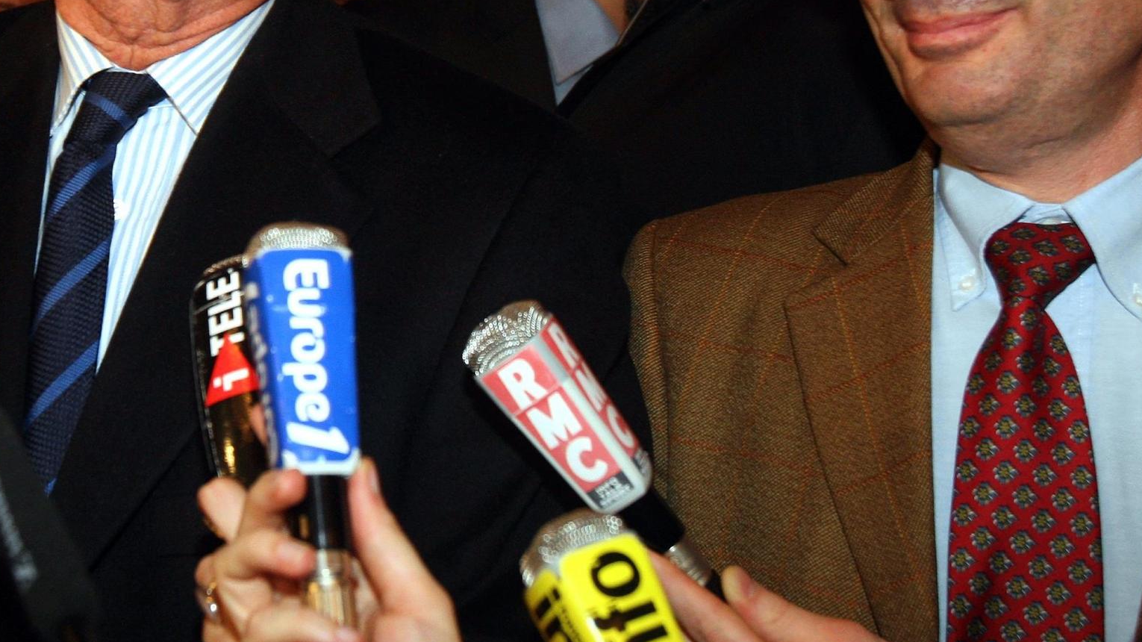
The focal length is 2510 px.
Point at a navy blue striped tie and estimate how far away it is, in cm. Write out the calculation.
Location: (77, 262)
Edge pixels: (44, 484), (110, 69)
Size in the image = √((110 − 44)² + (484 − 69)²) = 420 px
Actual size ≈ 24.4 cm
Depth = focal length × actual size / size in the image = 2510 × 24.4 / 420 = 145.8 cm
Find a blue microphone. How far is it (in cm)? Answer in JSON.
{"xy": [311, 402], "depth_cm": 108.6}
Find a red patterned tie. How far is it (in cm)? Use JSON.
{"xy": [1030, 536], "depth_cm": 139.9}
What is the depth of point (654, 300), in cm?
154.7
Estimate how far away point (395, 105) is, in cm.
150.6
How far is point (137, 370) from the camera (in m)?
1.384
